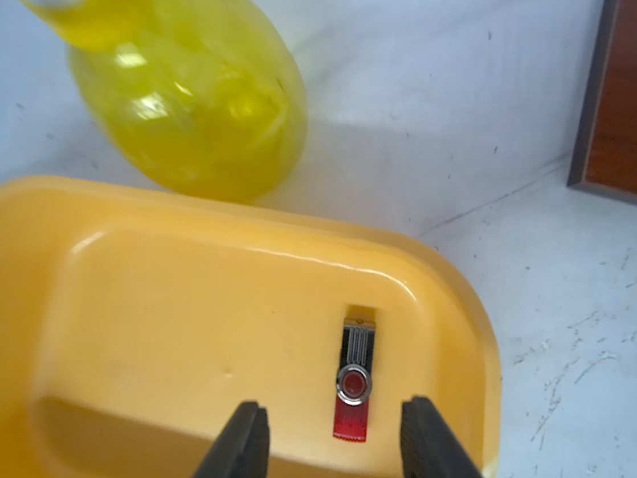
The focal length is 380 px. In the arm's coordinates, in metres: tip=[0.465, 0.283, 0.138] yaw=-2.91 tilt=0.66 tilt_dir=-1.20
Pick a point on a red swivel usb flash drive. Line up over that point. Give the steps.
Red swivel usb flash drive: pixel (355, 380)
Where the gripper would land: (355, 349)
Gap right in the picture ≈ 0.000 m
Gap up in the picture ≈ -0.014 m
Picture right, in the arm's axes = (cos(yaw), sin(yaw)) = (cos(-2.91), sin(-2.91)) = (-0.973, -0.230)
Picture up, in the arm's axes = (-sin(yaw), cos(yaw)) = (0.230, -0.973)
Move = gap right · picture right + gap up · picture up = 0.000 · (-0.973, -0.230) + (-0.014) · (0.230, -0.973) = (-0.003, 0.014) m
New position = tip + move = (0.465, 0.283) + (-0.003, 0.014) = (0.462, 0.297) m
Length of the move = √((-0.003)² + 0.014²) = 0.014 m
Already lined up (within 0.02 m)? 0.014 < 0.02, so yes
